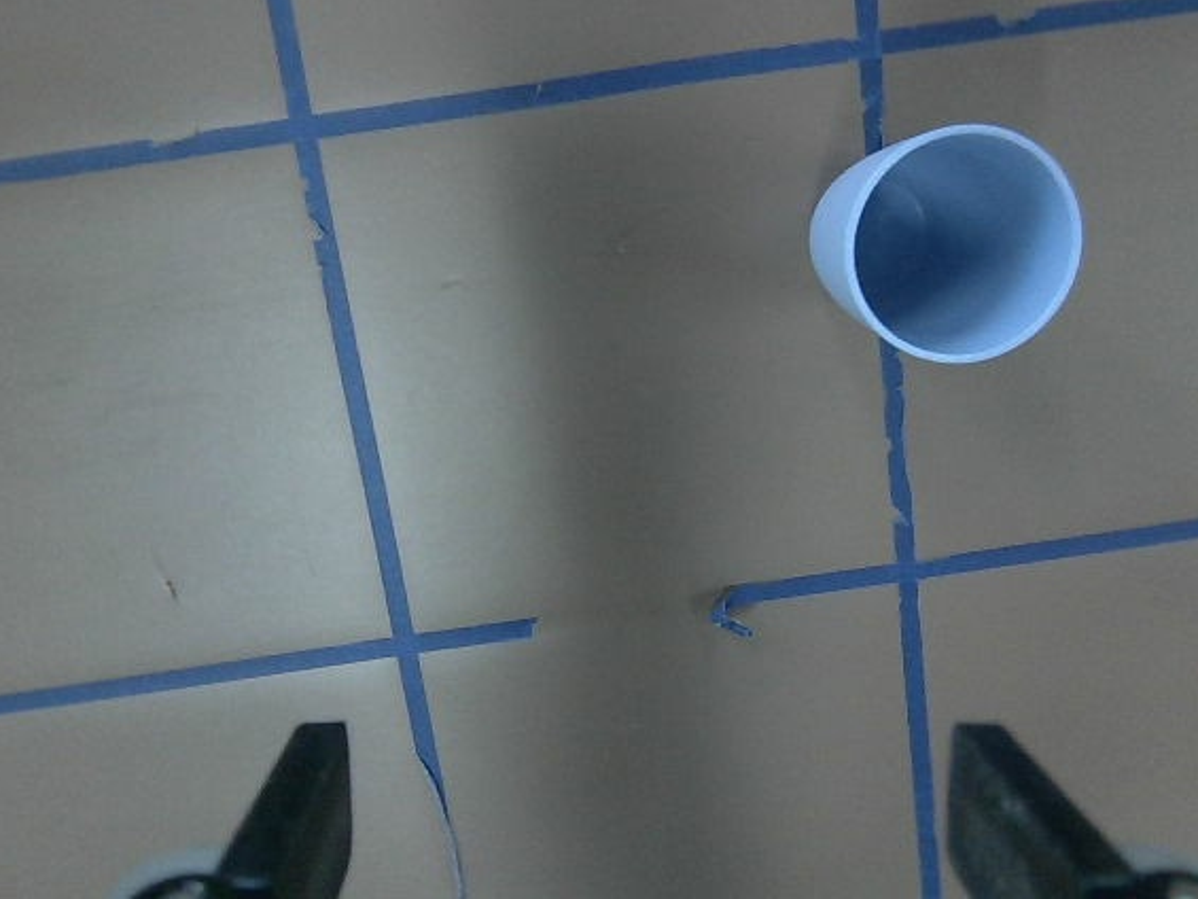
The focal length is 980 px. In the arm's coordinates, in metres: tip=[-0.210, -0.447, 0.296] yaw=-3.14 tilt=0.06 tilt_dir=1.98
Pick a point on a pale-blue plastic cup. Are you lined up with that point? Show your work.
Pale-blue plastic cup: pixel (948, 236)
Where the gripper would land: (578, 417)
Offset right in the picture ≈ 0.161 m
Offset up in the picture ≈ 0.082 m
Picture right, in the arm's axes = (cos(yaw), sin(yaw)) = (cos(-3.14), sin(-3.14)) = (-1.000, -0.002)
Picture up, in the arm's axes = (-sin(yaw), cos(yaw)) = (0.002, -1.000)
Move = offset right × picture right + offset up × picture up = 0.161 × (-1.000, -0.002) + 0.082 × (0.002, -1.000) = (-0.161, -0.082) m
Target = tip + move = (-0.210, -0.447) + (-0.161, -0.082) = (-0.371, -0.529) m
Length of the move = √((-0.161)² + (-0.082)²) = 0.181 m
Lined up (within 0.02 m)? 0.181 ≥ 0.02, so no
